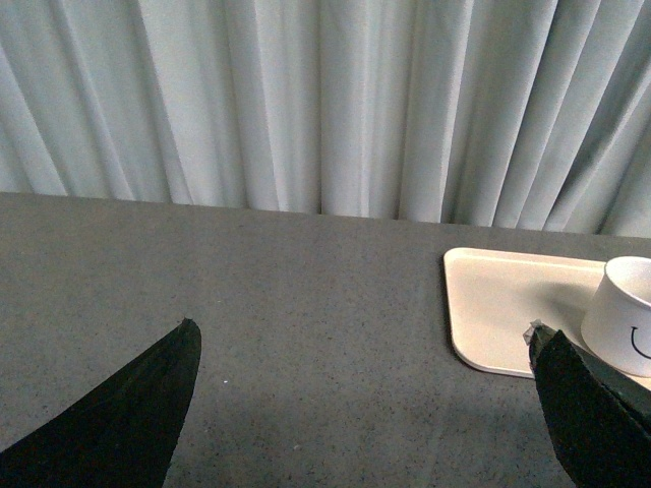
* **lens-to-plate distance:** 18.8 inches.
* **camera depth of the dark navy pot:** Not in frame.
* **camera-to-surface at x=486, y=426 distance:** 13.5 inches.
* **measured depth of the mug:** 13.9 inches.
